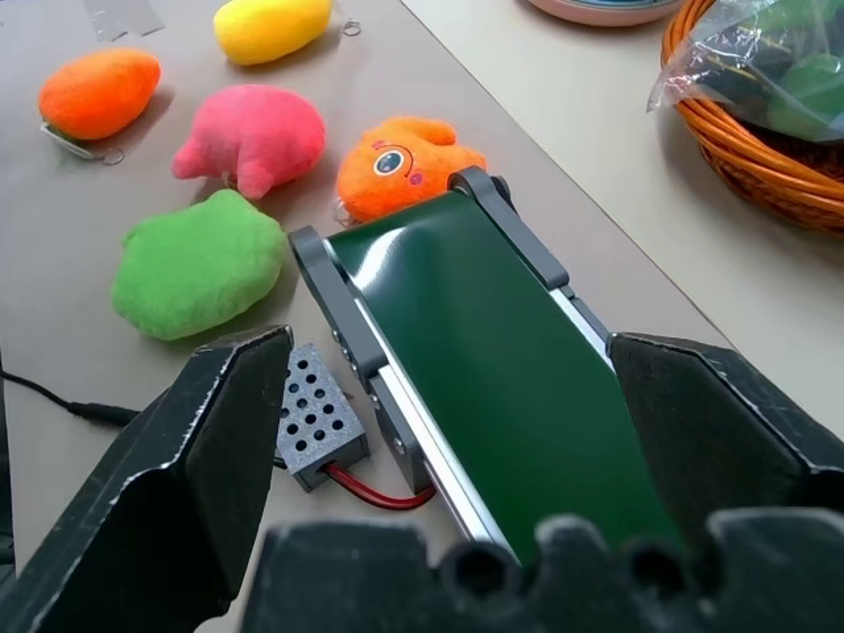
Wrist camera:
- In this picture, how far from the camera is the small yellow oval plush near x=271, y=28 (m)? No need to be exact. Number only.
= 0.43
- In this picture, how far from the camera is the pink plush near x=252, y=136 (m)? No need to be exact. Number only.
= 0.33
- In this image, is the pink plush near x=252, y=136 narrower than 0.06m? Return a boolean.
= False
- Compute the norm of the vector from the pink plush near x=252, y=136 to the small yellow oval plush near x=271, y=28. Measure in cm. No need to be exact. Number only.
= 16
